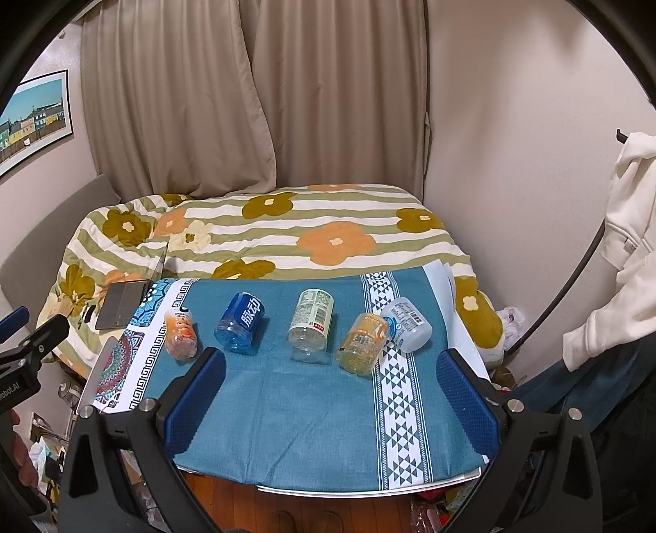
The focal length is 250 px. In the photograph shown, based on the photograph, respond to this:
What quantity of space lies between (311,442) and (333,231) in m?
0.834

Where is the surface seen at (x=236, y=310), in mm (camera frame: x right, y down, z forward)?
(-150, 50, 389)

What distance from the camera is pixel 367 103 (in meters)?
1.179

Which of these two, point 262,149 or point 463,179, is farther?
point 262,149

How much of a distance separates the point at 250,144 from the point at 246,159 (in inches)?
4.12

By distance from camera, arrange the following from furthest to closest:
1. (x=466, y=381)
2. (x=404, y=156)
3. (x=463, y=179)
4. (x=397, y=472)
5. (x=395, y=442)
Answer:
(x=404, y=156)
(x=463, y=179)
(x=395, y=442)
(x=397, y=472)
(x=466, y=381)

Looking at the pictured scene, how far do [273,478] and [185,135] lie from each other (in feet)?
5.549

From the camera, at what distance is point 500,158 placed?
70.6 centimetres

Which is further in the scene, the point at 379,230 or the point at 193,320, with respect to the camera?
the point at 379,230

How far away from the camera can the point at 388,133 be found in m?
1.319

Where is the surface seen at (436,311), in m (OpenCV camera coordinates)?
(0.205, 0.061, 0.443)

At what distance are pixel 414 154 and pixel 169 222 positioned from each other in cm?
151.3

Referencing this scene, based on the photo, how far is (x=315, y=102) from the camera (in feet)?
3.881

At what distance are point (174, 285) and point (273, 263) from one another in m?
0.400

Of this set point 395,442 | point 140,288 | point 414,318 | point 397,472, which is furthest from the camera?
point 140,288

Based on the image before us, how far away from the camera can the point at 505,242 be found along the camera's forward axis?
0.766 metres

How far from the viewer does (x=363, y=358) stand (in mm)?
332

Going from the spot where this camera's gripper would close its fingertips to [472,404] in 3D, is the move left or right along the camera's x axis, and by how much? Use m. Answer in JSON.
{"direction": "right", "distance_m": 0.052}

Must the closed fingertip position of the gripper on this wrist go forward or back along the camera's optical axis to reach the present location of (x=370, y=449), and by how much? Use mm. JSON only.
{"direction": "forward", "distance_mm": 144}

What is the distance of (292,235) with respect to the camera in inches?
39.53

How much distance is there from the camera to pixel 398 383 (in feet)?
1.135

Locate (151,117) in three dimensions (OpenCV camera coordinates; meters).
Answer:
(-1.090, -0.994, 1.004)

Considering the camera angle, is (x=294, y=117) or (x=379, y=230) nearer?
(x=379, y=230)

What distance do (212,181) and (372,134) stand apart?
3.389ft

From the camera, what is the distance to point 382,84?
1.116m

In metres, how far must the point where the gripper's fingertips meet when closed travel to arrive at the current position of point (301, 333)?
0.245

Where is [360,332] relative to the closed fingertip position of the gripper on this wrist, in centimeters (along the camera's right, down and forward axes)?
(4.4, 4.0, 22.5)
